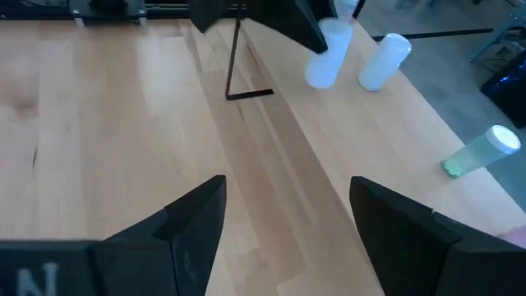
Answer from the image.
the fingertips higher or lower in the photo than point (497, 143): lower
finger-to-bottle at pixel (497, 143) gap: 9.4 in
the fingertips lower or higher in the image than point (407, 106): lower
